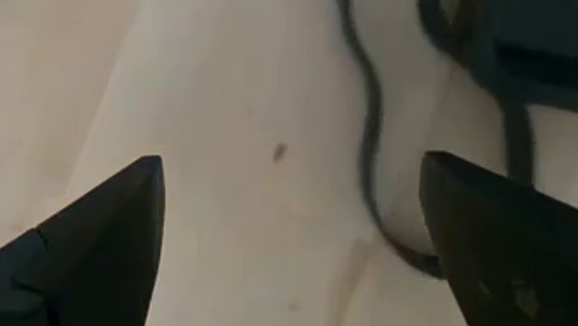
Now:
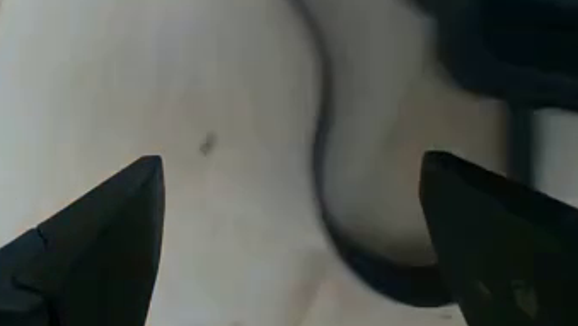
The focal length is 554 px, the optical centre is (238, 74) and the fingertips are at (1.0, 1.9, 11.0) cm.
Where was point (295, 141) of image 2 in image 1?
[347, 151]
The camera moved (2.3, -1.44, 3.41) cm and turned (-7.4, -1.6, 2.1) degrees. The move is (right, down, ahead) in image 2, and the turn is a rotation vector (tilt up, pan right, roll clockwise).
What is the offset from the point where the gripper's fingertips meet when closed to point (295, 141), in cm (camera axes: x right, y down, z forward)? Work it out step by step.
Match in image 1: (347, 151)
Lens distortion: small
Corrected for the turn = (347, 151) rotated by (7.4, 1.6, -2.1) degrees = (364, 75)
Disparity in x = 364 - 295 = 69 px
Pixels from centre = 364 - 238 = 126 px
Depth = (focal length * move right - pixels from centre * move ahead) / disparity = (554 * 2.3 - 126 * 3.41) / 69 = (1274.2 - 429.66) / 69 = 844.54 / 69 = 12.2 cm
Right of the camera = (x - centre x) * depth / focal length = (295 - 238) * 12.2 / 554 = 1.3 cm
Down from the camera = (y - centre y) * depth / focal length = (141 - 74) * 12.2 / 554 = 1.5 cm
From the fingertips = (right, down, depth) - fingertips = (1.3, 1.5, 12.2) - (1.0, 1.9, 11.0) = (0.3, -0.4, 1.2) cm
Between the fingers? maybe
